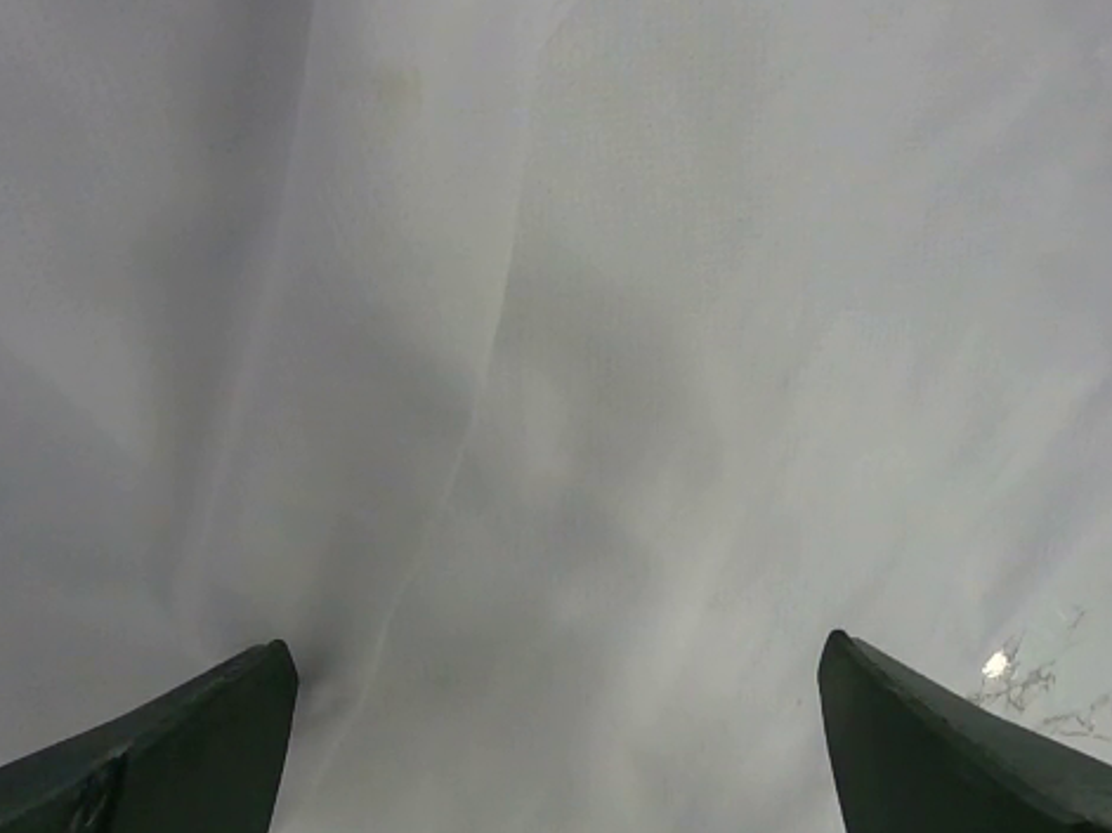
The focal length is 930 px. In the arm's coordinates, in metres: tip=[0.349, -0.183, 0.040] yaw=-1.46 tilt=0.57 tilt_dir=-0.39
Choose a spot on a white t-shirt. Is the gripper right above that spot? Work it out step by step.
White t-shirt: at (574, 449)
Spot straight below the gripper: (504, 586)
Gap right in the image ≈ 0.014 m
Gap up in the image ≈ 0.026 m
Image right, in the arm's axes = (cos(yaw), sin(yaw)) = (cos(-1.46), sin(-1.46)) = (0.111, -0.994)
Image up, in the arm's axes = (-sin(yaw), cos(yaw)) = (0.994, 0.111)
Move = gap right × image right + gap up × image up = 0.014 × (0.111, -0.994) + 0.026 × (0.994, 0.111) = (0.027, -0.011) m
Target = tip + move = (0.349, -0.183) + (0.027, -0.011) = (0.376, -0.194) m
Distance to move = √(0.027² + (-0.011)²) = 0.029 m
Lined up (within 0.02 m)? 0.029 ≥ 0.02, so no
